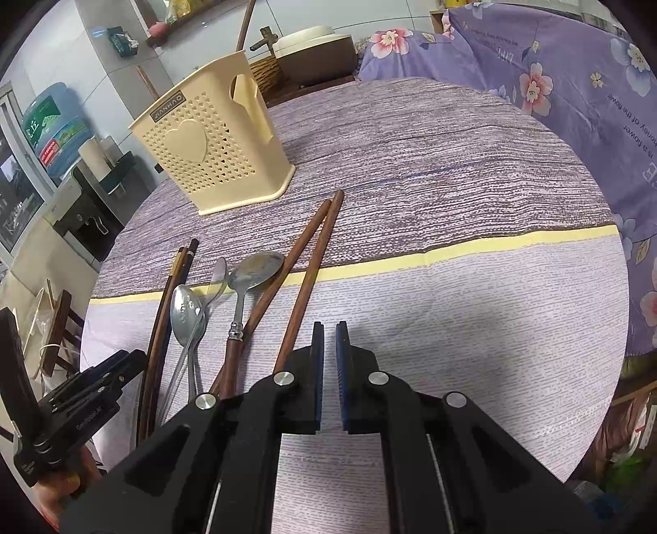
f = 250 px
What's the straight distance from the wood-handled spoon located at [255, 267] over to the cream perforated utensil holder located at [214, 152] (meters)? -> Approximately 0.128 meters
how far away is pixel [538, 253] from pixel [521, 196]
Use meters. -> Approximately 0.056 meters
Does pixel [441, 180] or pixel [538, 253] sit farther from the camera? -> Pixel [441, 180]
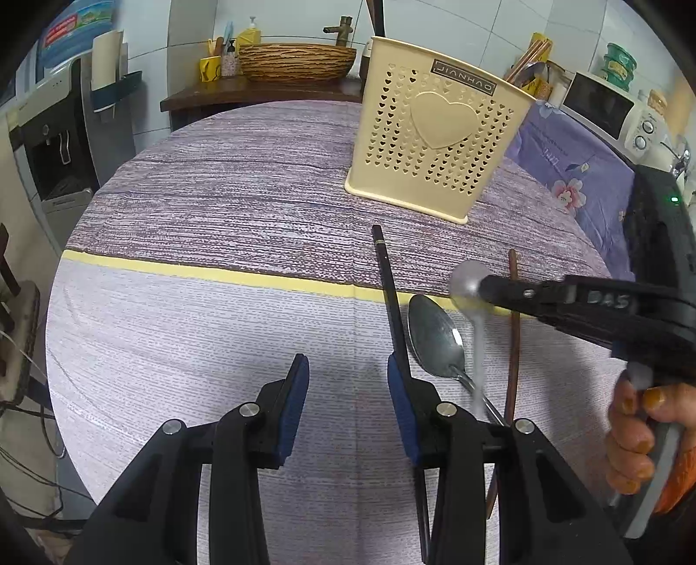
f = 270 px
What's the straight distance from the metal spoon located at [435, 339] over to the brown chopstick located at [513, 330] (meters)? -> Approximately 0.083 meters
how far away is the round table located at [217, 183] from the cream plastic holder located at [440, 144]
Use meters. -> Approximately 0.211 meters
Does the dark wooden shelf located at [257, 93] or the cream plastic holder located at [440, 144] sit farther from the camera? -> The dark wooden shelf
